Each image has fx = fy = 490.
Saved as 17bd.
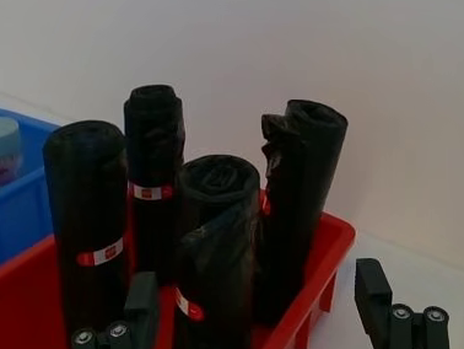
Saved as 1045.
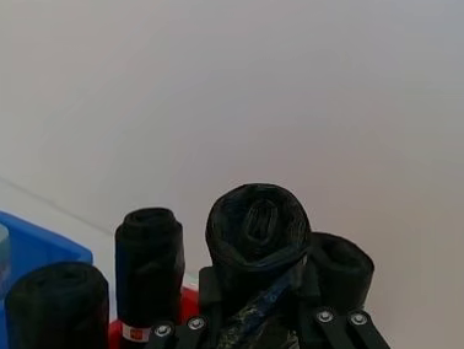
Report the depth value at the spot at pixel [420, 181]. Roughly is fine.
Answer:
About 0.35 m.
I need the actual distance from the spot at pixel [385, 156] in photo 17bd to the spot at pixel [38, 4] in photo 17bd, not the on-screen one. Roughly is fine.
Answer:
About 0.47 m.
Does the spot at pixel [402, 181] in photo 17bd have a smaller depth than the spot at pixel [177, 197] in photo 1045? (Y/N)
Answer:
Y.
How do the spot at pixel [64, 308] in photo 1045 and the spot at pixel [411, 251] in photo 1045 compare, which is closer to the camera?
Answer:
The spot at pixel [64, 308] in photo 1045.
